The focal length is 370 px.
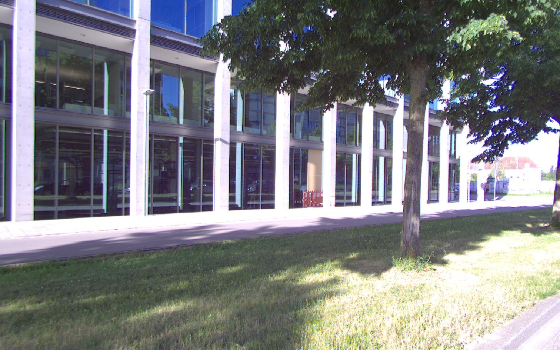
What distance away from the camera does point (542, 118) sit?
13.8 m

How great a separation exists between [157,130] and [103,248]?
9375mm

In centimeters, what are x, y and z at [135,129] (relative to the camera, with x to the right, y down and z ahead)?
(-544, -163, 1373)

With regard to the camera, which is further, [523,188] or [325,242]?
[523,188]

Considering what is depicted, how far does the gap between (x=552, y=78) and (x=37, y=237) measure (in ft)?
47.4

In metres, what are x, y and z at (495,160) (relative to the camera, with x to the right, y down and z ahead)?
(8.52, -0.56, 14.79)

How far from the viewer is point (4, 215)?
545 inches

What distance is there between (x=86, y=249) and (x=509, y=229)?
12347 mm

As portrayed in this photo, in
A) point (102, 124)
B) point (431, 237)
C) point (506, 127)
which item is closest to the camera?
point (431, 237)

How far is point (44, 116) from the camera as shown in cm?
1332

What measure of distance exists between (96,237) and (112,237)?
367 mm

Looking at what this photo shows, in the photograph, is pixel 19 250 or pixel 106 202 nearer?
pixel 19 250

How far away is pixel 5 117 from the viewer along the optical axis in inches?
498

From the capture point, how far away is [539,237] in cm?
989

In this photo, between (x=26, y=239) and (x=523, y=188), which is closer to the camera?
(x=26, y=239)

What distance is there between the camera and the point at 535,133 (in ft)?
51.5

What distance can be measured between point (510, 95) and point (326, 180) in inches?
414

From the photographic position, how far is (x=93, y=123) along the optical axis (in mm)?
14450

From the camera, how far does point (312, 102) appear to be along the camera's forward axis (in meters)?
8.11

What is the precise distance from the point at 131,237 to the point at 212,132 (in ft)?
31.6

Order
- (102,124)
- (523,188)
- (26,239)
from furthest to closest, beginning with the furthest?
(523,188)
(102,124)
(26,239)

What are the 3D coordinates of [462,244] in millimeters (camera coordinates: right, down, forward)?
(4364, 1593, 8895)

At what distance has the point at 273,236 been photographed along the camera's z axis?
10.0 metres
